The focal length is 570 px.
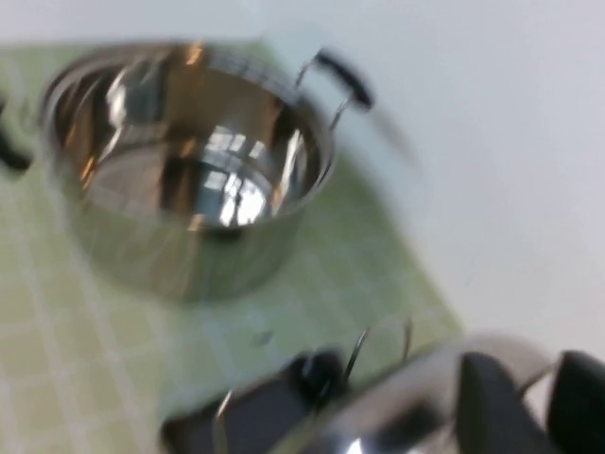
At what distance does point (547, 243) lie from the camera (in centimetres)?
45.7

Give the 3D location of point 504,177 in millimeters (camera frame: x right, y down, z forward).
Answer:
(175, -55, 484)

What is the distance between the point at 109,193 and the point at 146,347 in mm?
172

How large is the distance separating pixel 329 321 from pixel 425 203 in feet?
0.539

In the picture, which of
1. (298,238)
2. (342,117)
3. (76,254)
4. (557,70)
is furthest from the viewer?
(342,117)

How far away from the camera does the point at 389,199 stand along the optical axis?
0.641 m

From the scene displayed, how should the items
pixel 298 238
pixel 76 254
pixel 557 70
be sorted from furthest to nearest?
pixel 298 238, pixel 76 254, pixel 557 70

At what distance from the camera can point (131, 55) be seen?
51.0 cm

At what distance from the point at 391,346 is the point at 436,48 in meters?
0.278

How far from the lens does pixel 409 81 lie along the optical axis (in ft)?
1.876

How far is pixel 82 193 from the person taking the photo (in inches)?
15.80

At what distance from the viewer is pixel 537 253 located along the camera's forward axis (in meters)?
0.468

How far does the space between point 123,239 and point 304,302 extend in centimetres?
18.2

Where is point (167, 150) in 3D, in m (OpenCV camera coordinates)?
(-0.135, -0.095, 0.593)

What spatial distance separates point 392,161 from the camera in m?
0.626

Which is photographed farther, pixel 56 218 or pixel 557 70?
pixel 56 218

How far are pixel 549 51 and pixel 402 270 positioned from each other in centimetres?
25.2

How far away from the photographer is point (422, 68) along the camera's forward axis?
551mm

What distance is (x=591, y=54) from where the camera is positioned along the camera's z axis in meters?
0.391

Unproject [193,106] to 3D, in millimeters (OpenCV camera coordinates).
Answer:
(-105, -137, 573)

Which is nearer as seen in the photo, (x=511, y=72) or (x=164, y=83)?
(x=511, y=72)

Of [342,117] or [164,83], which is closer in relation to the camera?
[164,83]

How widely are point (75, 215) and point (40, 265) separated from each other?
71mm
